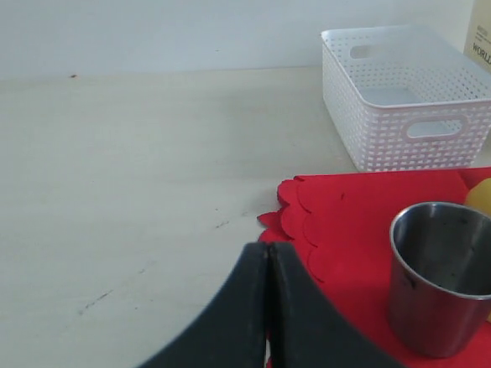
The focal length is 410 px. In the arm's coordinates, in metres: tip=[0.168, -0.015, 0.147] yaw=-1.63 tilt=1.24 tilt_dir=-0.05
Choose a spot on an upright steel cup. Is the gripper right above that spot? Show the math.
Upright steel cup: at (453, 278)
Spot straight below the gripper: below the image
Offset right in the image ≈ 0.128 m
Offset up in the image ≈ 0.106 m
Image right, in the arm's axes = (cos(yaw), sin(yaw)) = (cos(-1.63), sin(-1.63)) = (-0.059, -0.998)
Image up, in the arm's axes = (-sin(yaw), cos(yaw)) = (0.998, -0.059)
Move = offset right × image right + offset up × image up = 0.128 × (-0.059, -0.998) + 0.106 × (0.998, -0.059) = (0.098, -0.134) m
Goal = tip + move = (0.168, -0.015) + (0.098, -0.134) = (0.266, -0.149) m
Distance to move = √(0.098² + (-0.134)²) = 0.166 m
Lined up (within 0.02 m)? 0.166 ≥ 0.02, so no
